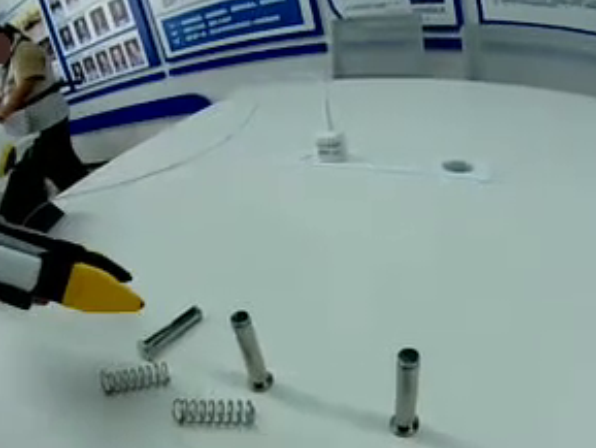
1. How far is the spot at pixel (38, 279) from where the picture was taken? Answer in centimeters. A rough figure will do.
I'd say 22 cm.
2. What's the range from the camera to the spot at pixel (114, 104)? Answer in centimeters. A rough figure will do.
I'd say 327 cm.
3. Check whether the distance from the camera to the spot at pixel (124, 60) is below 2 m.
no
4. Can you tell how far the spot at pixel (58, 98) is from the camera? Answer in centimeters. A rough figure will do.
215 cm from the camera.
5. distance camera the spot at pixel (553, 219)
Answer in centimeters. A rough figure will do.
It's about 39 cm away.
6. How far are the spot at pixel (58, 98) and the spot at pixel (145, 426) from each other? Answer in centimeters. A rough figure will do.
Around 244 cm, point to point.
